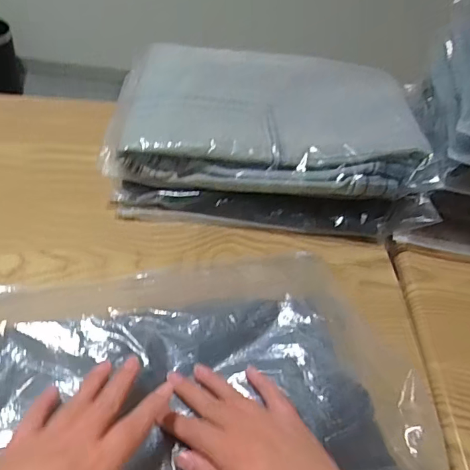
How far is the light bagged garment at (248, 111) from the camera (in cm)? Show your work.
Edge pixels: (110, 121), (432, 151)
Actual span ≈ 39.8 cm
Span in pixels = √((432 − 110)² + (151 − 121)²) = 323 px
Focal length ≈ 450 px
Depth = focal length × actual span ÷ span in pixels = 450 × 39.8 ÷ 323 = 55.4 cm
